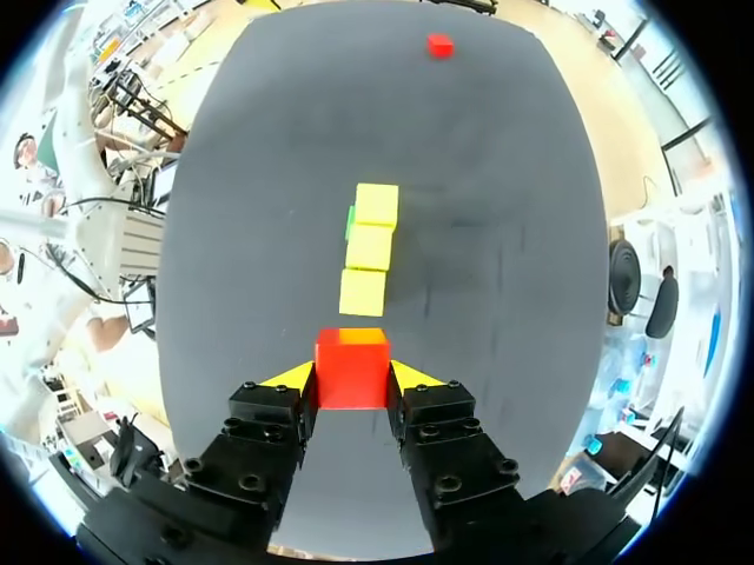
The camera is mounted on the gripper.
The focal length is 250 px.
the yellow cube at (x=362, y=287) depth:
173 millimetres
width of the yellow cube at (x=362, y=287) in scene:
29 millimetres
